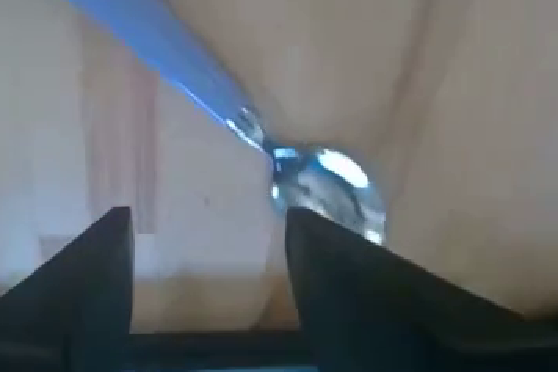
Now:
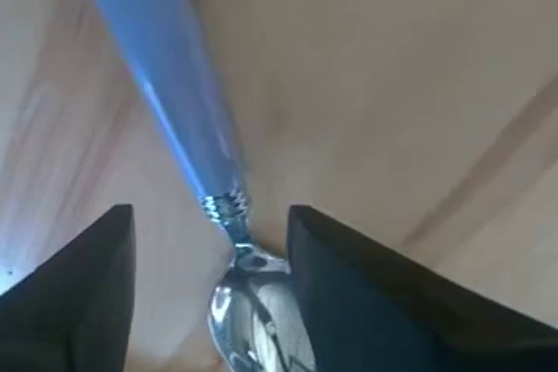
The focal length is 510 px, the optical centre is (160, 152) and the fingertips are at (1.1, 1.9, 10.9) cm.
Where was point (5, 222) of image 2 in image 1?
[104, 199]
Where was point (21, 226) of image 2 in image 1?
[116, 198]
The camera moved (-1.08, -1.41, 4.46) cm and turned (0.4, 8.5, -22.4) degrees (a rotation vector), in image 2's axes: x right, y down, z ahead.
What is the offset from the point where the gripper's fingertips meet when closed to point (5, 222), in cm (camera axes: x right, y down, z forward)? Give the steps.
Match in image 1: (104, 199)
Lens distortion: small
With the camera's turn undone = (104, 199) rotated by (-0.4, -8.5, 22.4) degrees = (12, 163)
Disparity in y = 163 - 222 = -59 px
Pixels from centre = 163 - 152 = 11 px
Depth = (focal length × move down - pixels from centre × move ahead) / disparity = (510 × (-1.41) - 11 × 4.46) / (-59) = (-719.1 - 49.06) / (-59) = -768.16 / (-59) = 13.0 cm
Right of the camera = (x - centre x) × depth / focal length = (5 - 160) × 13.0 / 510 = -4.0 cm
Down from the camera = (y - centre y) × depth / focal length = (222 - 152) × 13.0 / 510 = 1.8 cm
Offset = (right, down, depth) - fingertips = (-4.0, 1.8, 13.0) - (1.1, 1.9, 10.9) = (-5.1, -0.1, 2.1) cm
If I closed now, would that point be between the fingertips? no
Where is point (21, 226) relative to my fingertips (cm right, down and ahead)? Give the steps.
Match in image 1: (116, 198)
Lens distortion: small
With the camera's turn undone = (116, 198) rotated by (-0.4, -8.5, 22.4) degrees = (25, 167)
Disparity in y = 167 - 226 = -59 px
Pixels from centre = 167 - 152 = 15 px
Depth = (focal length × move down - pixels from centre × move ahead) / disparity = (510 × (-1.41) - 15 × 4.46) / (-59) = (-719.1 - 66.9) / (-59) = -786 / (-59) = 13.3 cm
Right of the camera = (x - centre x) × depth / focal length = (21 - 160) × 13.3 / 510 = -3.6 cm
Down from the camera = (y - centre y) × depth / focal length = (226 - 152) × 13.3 / 510 = 1.9 cm
Offset = (right, down, depth) - fingertips = (-3.6, 1.9, 13.3) - (1.1, 1.9, 10.9) = (-4.7, 0.0, 2.4) cm
If I closed now, would that point be between the fingertips? no
